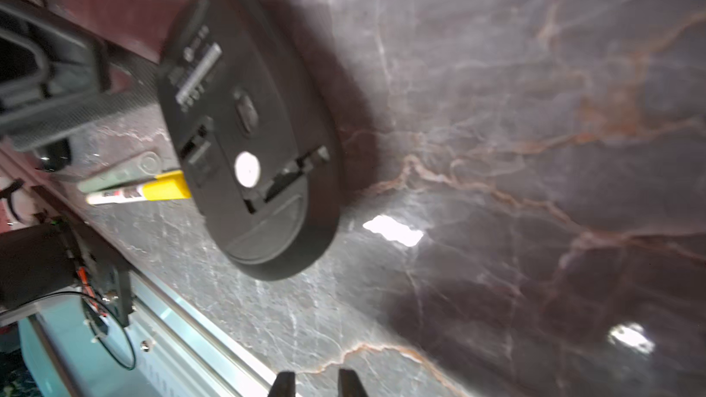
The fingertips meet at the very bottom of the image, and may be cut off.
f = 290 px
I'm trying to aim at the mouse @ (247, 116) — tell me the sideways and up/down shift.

In the wrist camera view, aligning the jaws with the mouse @ (247, 116) takes a move of 21 mm to the left and 75 mm up.

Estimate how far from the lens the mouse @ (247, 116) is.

The mouse @ (247, 116) lies at roughly 90 mm from the camera.

